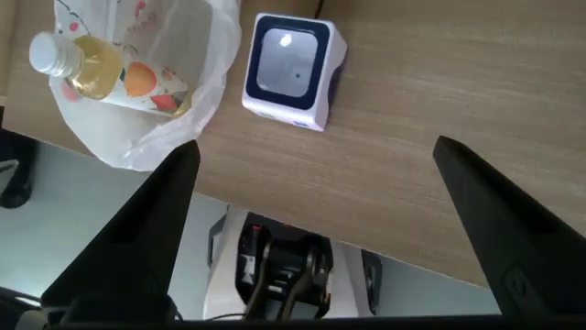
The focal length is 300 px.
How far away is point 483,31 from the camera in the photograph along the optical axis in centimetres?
30.6

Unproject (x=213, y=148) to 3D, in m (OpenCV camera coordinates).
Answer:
(-0.107, -0.022, 0.404)

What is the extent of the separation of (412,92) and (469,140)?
0.253 ft

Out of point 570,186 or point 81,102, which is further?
point 81,102

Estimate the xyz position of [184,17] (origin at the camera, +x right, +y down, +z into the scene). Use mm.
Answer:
(-152, -205, 416)

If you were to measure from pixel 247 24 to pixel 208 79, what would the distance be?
99 mm

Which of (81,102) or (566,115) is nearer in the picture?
(566,115)

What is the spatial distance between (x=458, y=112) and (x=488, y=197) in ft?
0.83

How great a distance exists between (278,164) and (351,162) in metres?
0.09

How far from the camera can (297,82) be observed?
31.1 cm

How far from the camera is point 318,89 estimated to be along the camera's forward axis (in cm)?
30.6

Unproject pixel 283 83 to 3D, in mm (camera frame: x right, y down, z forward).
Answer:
(-10, -85, 314)

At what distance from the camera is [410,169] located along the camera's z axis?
1.065 feet

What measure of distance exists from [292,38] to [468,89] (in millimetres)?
190

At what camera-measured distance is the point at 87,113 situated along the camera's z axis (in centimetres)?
39.0

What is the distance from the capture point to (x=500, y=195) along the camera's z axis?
0.09m

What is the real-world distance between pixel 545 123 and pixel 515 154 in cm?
3.9

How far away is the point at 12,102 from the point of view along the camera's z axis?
21.53 inches

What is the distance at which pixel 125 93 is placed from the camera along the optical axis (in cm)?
34.7

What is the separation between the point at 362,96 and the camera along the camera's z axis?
0.34 metres
